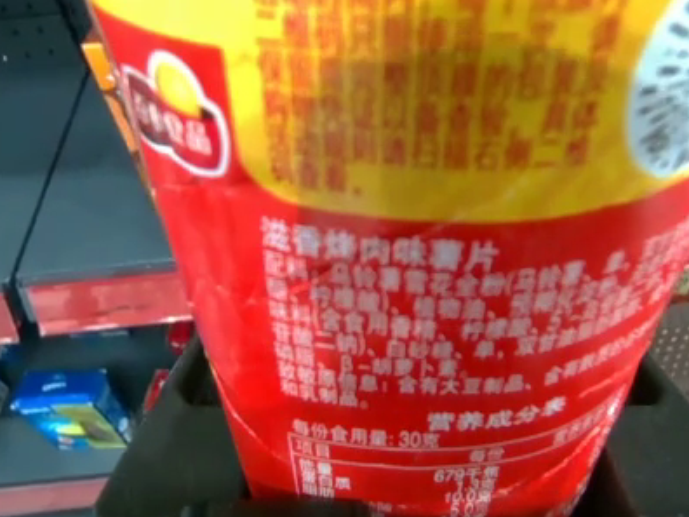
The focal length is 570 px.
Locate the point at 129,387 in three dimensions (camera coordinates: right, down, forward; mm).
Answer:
(-305, 183, 822)

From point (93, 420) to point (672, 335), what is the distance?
651mm

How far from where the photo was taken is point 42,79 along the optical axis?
59.8cm

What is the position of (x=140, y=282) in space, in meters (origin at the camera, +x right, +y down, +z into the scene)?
(-0.152, 0.018, 0.428)

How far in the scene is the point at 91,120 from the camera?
54.9 centimetres

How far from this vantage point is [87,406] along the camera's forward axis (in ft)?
2.26

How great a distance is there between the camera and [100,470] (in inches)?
29.98

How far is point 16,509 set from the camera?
0.77 meters

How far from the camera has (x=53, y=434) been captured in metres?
0.75

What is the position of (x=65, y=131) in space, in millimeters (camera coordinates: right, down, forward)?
(-263, -120, 542)

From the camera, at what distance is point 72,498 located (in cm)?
76.8

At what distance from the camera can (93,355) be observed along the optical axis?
850mm

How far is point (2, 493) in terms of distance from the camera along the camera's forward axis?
2.503 ft
